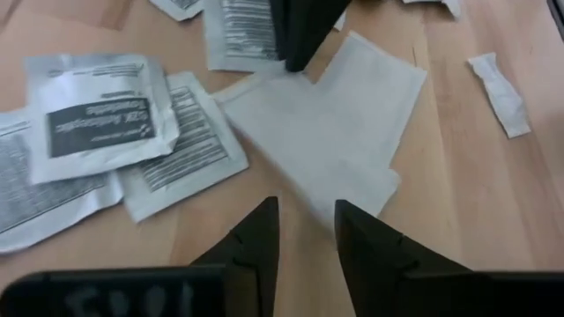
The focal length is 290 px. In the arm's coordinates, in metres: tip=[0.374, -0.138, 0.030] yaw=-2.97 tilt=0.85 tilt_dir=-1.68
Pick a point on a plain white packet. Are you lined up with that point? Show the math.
Plain white packet: pixel (335, 132)
Where the gripper would land if lowered straight down: (297, 220)
Gap right in the image ≈ 0.020 m
Gap up in the image ≈ 0.045 m
Image right, in the arm's axes = (cos(yaw), sin(yaw)) = (cos(-2.97), sin(-2.97)) = (-0.985, -0.171)
Image up, in the arm's axes = (-sin(yaw), cos(yaw)) = (0.171, -0.985)
Move = gap right · image right + gap up · image up = 0.020 · (-0.985, -0.171) + 0.045 · (0.171, -0.985) = (-0.012, -0.048) m
Target = tip + move = (0.374, -0.138) + (-0.012, -0.048) = (0.362, -0.186) m
Distance to move = √((-0.012)² + (-0.048)²) = 0.049 m
Lined up (within 0.02 m)? 0.049 ≥ 0.02, so no
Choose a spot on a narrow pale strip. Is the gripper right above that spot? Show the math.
Narrow pale strip: pixel (498, 80)
Where the gripper would land if lowered straight down: (297, 220)
Gap right in the image ≈ 0.142 m
Gap up in the image ≈ 0.102 m
Image right, in the arm's axes = (cos(yaw), sin(yaw)) = (cos(-2.97), sin(-2.97)) = (-0.985, -0.171)
Image up, in the arm's axes = (-sin(yaw), cos(yaw)) = (0.171, -0.985)
Move = gap right · image right + gap up · image up = 0.142 · (-0.985, -0.171) + 0.102 · (0.171, -0.985) = (-0.122, -0.125) m
Target = tip + move = (0.374, -0.138) + (-0.122, -0.125) = (0.252, -0.263) m
Distance to move = √((-0.122)² + (-0.125)²) = 0.175 m
Lined up (within 0.02 m)? 0.175 ≥ 0.02, so no
